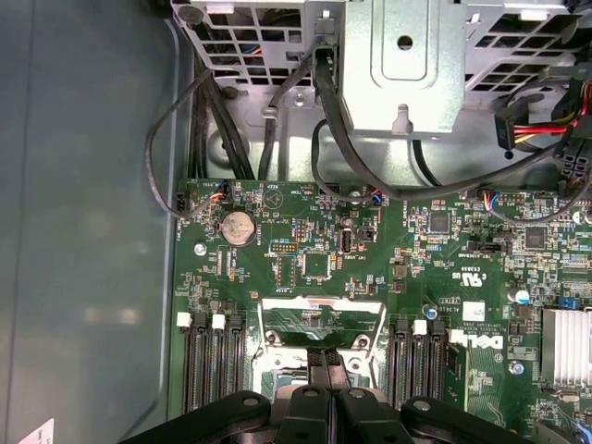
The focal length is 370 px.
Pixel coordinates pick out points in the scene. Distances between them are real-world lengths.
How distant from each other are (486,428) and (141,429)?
180 mm

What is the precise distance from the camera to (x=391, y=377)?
0.22 metres

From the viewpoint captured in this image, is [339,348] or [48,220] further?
[339,348]

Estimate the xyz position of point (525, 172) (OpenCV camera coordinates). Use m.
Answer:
(0.153, -0.037, 0.239)

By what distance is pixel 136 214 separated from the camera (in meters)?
0.19

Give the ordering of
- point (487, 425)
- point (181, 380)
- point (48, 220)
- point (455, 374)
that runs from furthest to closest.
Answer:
point (181, 380) → point (455, 374) → point (48, 220) → point (487, 425)

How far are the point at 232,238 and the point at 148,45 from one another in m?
0.12

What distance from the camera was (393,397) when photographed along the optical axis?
22.3 centimetres

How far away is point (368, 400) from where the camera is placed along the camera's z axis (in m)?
0.11

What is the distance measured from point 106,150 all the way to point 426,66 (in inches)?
5.48

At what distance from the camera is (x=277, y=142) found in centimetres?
24.7

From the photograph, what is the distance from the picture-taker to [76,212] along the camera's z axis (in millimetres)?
139

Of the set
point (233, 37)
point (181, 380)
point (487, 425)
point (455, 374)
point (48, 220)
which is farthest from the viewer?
point (181, 380)

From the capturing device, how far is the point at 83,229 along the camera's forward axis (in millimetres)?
143

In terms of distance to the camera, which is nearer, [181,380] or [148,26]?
[148,26]

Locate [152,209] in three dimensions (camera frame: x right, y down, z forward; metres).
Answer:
(-0.080, -0.011, 0.205)

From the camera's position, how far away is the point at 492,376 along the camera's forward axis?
224 mm

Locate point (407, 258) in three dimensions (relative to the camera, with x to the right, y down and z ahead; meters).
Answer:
(0.070, 0.018, 0.227)

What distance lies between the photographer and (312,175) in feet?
0.81

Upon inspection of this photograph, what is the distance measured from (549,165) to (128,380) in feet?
0.94

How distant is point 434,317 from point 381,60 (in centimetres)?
14.8

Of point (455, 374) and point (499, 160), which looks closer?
point (455, 374)

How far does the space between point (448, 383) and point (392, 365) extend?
0.107 ft
